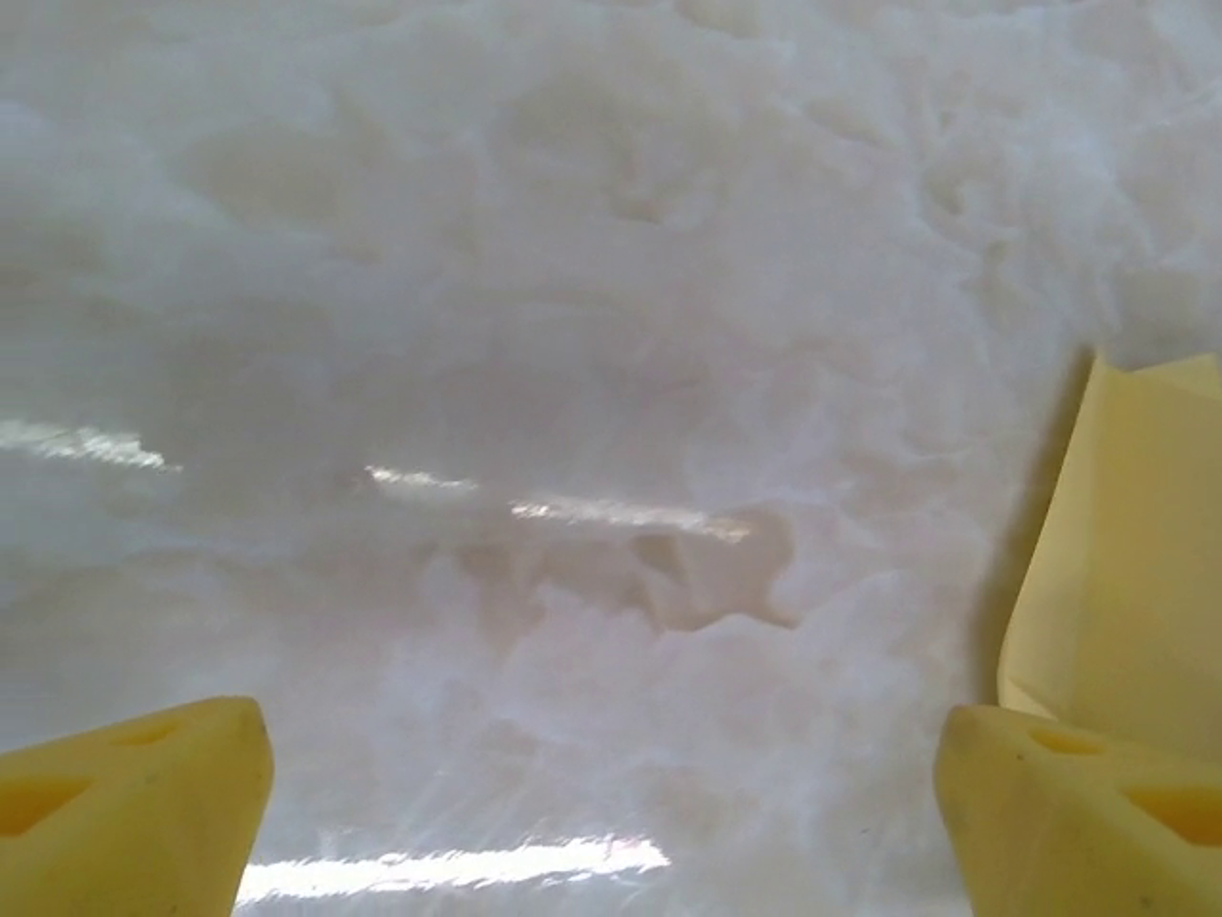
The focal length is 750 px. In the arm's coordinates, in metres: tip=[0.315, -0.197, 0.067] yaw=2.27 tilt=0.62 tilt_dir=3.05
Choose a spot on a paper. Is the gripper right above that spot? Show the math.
Paper: at (1114, 640)
Where the gripper would land: (476, 638)
Offset right in the image ~ 0.159 m
Offset up in the image ~ -0.012 m
Image right, in the arm's axes = (cos(yaw), sin(yaw)) = (cos(2.27), sin(2.27)) = (-0.644, 0.765)
Image up, in the arm's axes = (-sin(yaw), cos(yaw)) = (-0.765, -0.644)
Move = offset right * image right + offset up * image up = 0.159 * (-0.644, 0.765) + (-0.012) * (-0.765, -0.644) = (-0.093, 0.129) m
Target = tip + move = (0.315, -0.197) + (-0.093, 0.129) = (0.222, -0.068) m
Distance to move = sqrt((-0.093)**2 + 0.129**2) = 0.159 m
Lined up (within 0.02 m)? 0.159 >= 0.02, so no
